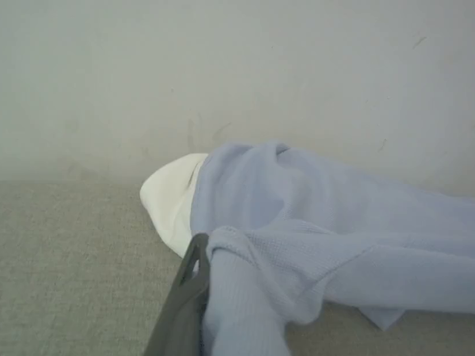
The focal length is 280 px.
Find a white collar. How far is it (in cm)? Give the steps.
Pixel: (168, 198)
Edge pixels: (139, 194), (191, 204)
Size in the image = sqrt((191 - 139)^2 + (204 - 194)^2) = 53 px
True size ≈ 4.2 cm
Depth = focal length * true size / size in the image = 280 * 4.2 / 53 = 22.2 cm
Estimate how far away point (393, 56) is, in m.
0.303
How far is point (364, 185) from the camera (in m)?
0.253
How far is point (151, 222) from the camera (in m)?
0.238
